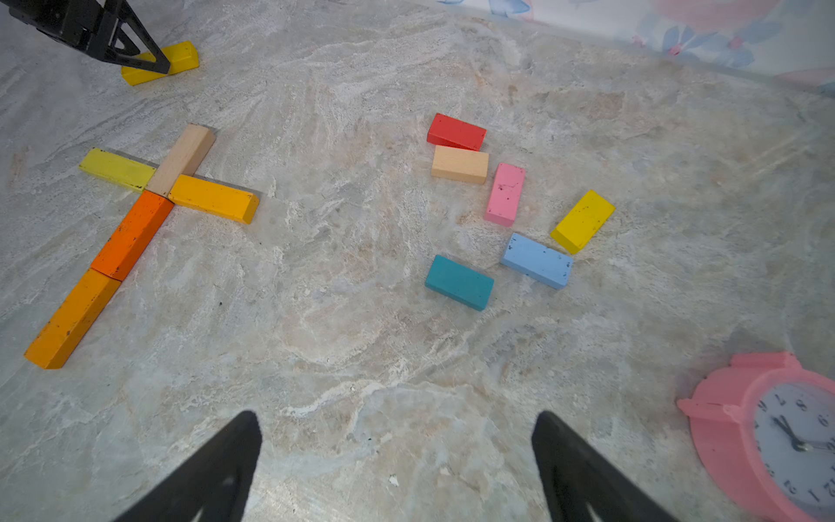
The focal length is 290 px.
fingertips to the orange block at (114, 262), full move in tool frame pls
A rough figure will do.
Left 29 cm / down 4 cm / forward 19 cm

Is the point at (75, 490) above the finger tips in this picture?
No

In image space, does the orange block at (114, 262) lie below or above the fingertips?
Above

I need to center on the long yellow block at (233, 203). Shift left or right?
Left

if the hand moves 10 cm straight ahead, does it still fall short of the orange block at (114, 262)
Yes

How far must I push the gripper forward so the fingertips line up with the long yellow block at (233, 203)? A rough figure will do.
24 cm

